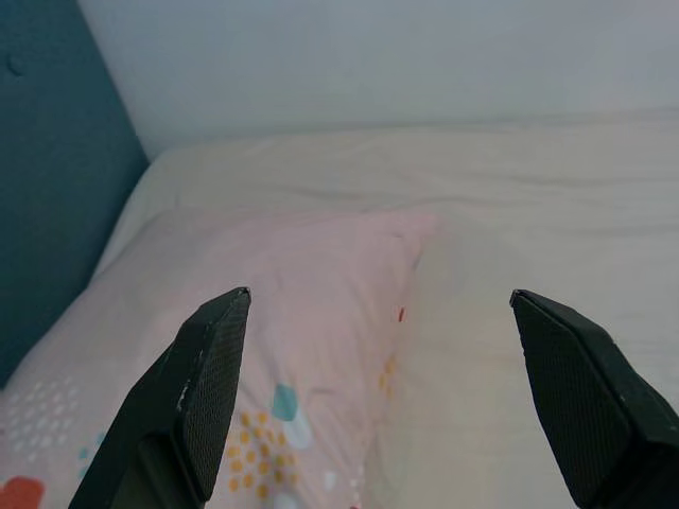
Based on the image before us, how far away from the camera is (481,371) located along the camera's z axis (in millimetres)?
497

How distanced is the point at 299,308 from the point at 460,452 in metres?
0.230

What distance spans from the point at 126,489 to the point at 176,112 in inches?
34.60

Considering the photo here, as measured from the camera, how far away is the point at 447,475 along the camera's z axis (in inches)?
16.66

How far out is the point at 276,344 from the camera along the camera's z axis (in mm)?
356

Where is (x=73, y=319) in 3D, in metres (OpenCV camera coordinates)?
(-0.248, 0.066, 0.397)

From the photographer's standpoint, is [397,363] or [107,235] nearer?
[397,363]

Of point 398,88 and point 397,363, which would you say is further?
point 398,88

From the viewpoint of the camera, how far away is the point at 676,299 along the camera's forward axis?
1.805 ft

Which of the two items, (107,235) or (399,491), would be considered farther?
(107,235)

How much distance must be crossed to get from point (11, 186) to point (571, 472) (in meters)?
0.629

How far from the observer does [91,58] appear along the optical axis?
2.339ft

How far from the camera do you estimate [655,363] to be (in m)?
0.490

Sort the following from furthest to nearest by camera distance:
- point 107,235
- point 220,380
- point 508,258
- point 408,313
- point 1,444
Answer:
point 107,235
point 508,258
point 408,313
point 1,444
point 220,380

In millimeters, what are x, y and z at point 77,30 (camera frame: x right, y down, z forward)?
(-416, -349, 678)

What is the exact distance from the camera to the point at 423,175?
777 millimetres

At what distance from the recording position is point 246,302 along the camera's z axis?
0.372 ft

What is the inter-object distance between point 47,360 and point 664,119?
1087 mm

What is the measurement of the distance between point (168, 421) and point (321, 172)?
74.3cm

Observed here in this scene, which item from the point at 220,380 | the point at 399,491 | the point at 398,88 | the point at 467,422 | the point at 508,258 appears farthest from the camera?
the point at 398,88

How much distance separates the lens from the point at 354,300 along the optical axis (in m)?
0.418

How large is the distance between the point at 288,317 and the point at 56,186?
43.7 centimetres

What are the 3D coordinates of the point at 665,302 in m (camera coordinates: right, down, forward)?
(0.419, 0.069, 0.547)
